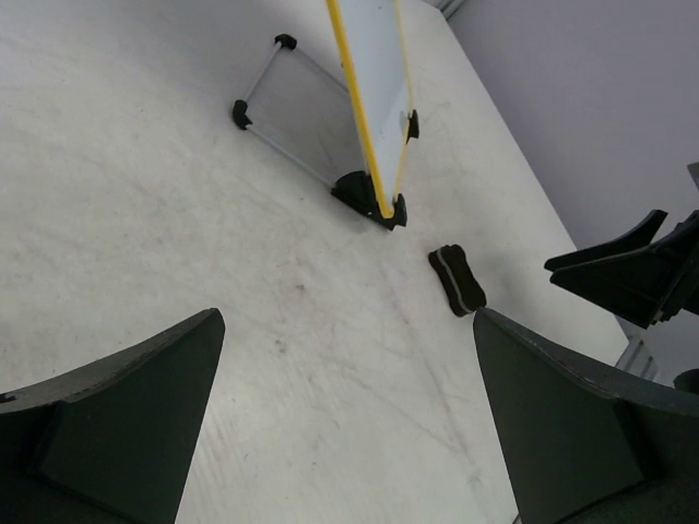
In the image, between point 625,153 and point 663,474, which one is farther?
point 625,153

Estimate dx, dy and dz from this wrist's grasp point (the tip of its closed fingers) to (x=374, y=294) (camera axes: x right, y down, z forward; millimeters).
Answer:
(20, 4, 206)

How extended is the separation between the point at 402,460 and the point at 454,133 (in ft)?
1.55

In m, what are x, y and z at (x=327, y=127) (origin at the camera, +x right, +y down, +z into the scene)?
(-0.024, -0.140, 0.422)

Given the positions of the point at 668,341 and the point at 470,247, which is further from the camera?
the point at 668,341

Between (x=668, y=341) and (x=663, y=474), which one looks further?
(x=668, y=341)

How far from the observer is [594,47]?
0.71 meters

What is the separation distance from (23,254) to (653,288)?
42.5 centimetres

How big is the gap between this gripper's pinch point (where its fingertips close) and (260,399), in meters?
0.13

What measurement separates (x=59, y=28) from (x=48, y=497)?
0.32 metres

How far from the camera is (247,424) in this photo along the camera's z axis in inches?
9.64

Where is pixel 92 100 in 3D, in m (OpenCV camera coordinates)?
(-0.165, -0.107, 0.269)

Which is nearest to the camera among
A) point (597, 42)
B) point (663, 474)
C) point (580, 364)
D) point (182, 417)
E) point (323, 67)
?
point (663, 474)

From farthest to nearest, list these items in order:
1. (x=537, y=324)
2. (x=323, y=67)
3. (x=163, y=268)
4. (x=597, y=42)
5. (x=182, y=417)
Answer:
1. (x=597, y=42)
2. (x=537, y=324)
3. (x=323, y=67)
4. (x=163, y=268)
5. (x=182, y=417)

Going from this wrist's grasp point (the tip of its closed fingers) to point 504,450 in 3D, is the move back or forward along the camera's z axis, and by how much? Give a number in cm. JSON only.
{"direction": "back", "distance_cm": 2.5}

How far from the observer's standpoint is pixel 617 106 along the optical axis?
2.324ft

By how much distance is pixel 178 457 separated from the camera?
113 mm

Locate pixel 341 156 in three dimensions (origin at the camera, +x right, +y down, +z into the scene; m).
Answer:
(-0.010, -0.109, 0.415)

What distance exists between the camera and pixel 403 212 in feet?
1.25

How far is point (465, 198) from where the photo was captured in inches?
21.52

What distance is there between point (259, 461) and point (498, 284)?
1.147 feet

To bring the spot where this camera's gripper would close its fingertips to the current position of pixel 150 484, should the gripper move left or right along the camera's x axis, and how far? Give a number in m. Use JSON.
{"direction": "left", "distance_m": 0.045}

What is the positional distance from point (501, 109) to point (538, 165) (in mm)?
134

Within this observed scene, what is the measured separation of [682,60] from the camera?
64.5 centimetres

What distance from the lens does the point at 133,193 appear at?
26.0 centimetres

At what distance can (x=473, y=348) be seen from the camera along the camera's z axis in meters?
0.41

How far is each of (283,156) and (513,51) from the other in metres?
0.65
